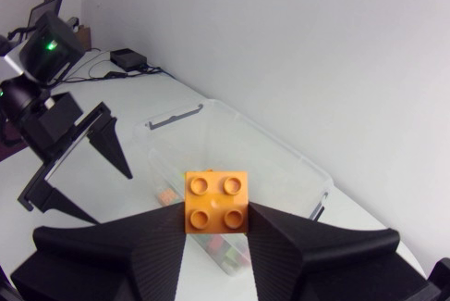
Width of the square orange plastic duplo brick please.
1.2 inches

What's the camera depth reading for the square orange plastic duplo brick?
3.8 inches

